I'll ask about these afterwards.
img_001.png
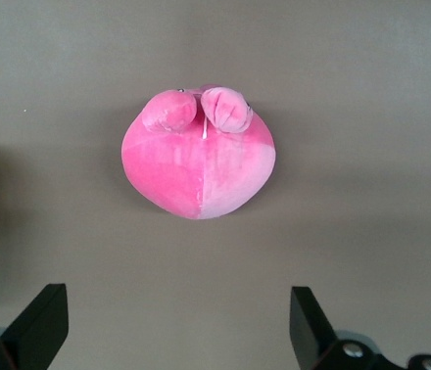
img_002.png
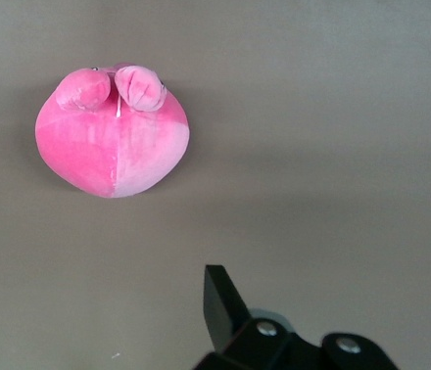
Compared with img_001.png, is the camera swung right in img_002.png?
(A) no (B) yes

B

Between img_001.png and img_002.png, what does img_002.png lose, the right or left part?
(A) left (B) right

A

